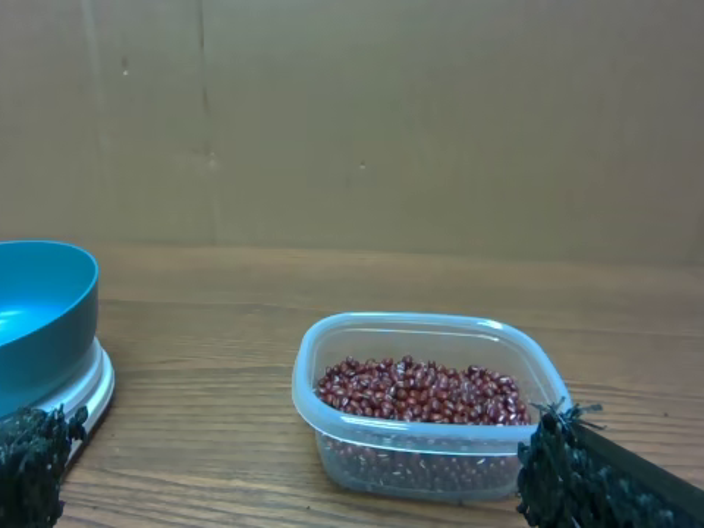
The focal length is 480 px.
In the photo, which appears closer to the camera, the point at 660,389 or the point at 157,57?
the point at 660,389

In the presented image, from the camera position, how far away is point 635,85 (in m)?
0.55

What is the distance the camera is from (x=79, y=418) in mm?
288

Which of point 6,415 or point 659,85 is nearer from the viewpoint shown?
point 6,415

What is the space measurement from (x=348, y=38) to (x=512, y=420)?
42.9 centimetres

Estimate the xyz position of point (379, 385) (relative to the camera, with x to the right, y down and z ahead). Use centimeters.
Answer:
(1.7, 8.1, 32.3)

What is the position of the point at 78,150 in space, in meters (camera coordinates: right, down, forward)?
(-0.356, -0.148, 0.583)

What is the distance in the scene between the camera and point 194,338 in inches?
17.23

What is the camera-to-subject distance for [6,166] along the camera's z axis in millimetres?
591

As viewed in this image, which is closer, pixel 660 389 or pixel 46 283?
pixel 46 283

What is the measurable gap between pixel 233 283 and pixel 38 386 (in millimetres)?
272

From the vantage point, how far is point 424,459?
0.866 feet

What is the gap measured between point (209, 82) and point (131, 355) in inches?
13.07

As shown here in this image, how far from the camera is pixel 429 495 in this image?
0.29m

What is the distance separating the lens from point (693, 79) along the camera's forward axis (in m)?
0.55

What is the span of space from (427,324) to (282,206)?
32.1 cm

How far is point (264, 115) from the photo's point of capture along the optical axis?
22.28 inches
